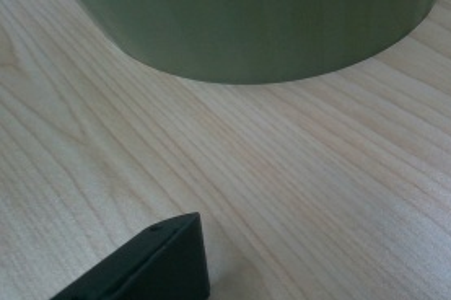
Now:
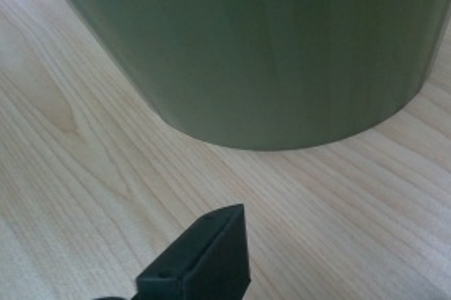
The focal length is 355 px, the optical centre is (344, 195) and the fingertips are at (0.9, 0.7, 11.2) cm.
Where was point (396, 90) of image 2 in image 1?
[400, 14]
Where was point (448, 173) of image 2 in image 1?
out of view
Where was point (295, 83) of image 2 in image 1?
out of view
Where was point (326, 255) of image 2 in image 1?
[321, 201]
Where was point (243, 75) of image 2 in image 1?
out of view
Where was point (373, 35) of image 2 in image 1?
out of view
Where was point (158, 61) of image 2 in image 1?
out of view
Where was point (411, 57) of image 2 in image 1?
out of view
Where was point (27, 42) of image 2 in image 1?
out of view
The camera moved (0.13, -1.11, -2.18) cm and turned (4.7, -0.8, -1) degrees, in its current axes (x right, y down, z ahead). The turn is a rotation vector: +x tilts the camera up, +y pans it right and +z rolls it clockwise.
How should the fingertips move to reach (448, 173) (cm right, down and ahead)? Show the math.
Match in image 1: out of view, so can't triangulate
Estimated depth ~ 14.8 cm
Right of the camera = (x - centre x) * depth / focal length = (448 - 344) * 14.8 / 355 = 4.3 cm
Down from the camera = (y - centre y) * depth / focal length = (173 - 195) * 14.8 / 355 = -0.9 cm
From the fingertips = (right, down, depth) - fingertips = (4.3, -0.9, 14.8) - (0.9, 0.7, 11.2) = (3.4, -1.6, 3.6) cm
Would closing now pinch that exact spot? no
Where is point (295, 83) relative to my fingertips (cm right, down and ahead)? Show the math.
Match in image 1: out of view, so can't triangulate
Estimated depth ~ 12.5 cm
Right of the camera = (x - centre x) * depth / focal length = (295 - 344) * 12.5 / 355 = -1.7 cm
Down from the camera = (y - centre y) * depth / focal length = (83 - 195) * 12.5 / 355 = -3.9 cm
From the fingertips = (right, down, depth) - fingertips = (-1.7, -3.9, 12.5) - (0.9, 0.7, 11.2) = (-2.6, -4.6, 1.3) cm
Would closing now pinch that exact spot? no
